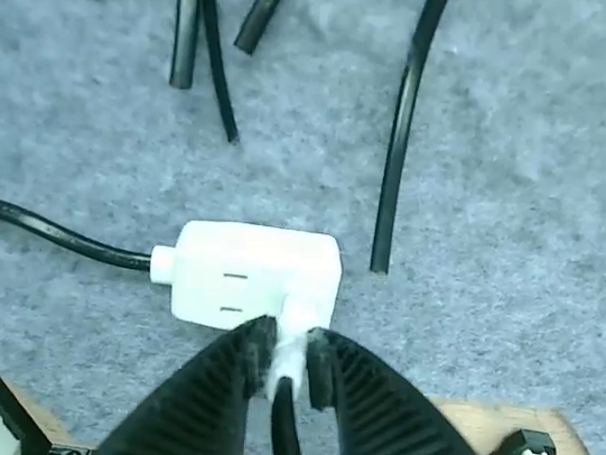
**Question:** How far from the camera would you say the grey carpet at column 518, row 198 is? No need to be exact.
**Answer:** about 14 cm

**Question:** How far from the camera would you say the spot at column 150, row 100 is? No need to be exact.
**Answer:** about 12 cm

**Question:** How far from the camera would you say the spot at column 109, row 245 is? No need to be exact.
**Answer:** about 14 cm

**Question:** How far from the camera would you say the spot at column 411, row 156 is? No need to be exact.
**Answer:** about 13 cm

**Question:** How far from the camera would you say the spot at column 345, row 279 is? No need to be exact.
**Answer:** about 15 cm

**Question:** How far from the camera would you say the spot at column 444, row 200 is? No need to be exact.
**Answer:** about 13 cm

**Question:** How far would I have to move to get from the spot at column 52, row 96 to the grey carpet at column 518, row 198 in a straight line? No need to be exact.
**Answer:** about 12 cm

